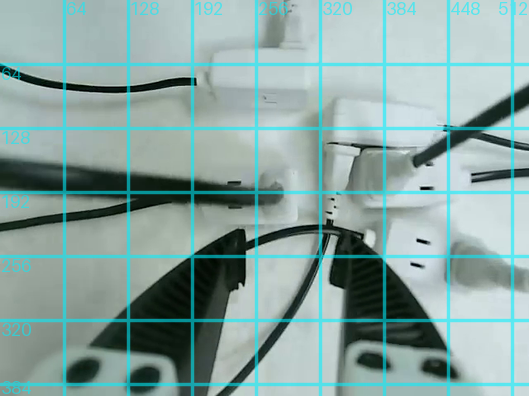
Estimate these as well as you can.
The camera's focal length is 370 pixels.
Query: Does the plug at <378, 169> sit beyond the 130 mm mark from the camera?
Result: Yes
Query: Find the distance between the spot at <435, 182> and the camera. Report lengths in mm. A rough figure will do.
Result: Around 188 mm
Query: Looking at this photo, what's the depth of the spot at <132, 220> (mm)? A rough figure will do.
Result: Around 207 mm
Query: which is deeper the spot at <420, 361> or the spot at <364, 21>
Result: The spot at <364, 21>
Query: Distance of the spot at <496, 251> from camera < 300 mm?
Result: Yes
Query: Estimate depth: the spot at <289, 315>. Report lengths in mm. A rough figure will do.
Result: Around 196 mm
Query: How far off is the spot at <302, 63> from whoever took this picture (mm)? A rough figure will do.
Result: Around 182 mm
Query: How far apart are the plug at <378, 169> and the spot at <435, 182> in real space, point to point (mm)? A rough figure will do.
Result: Around 35 mm
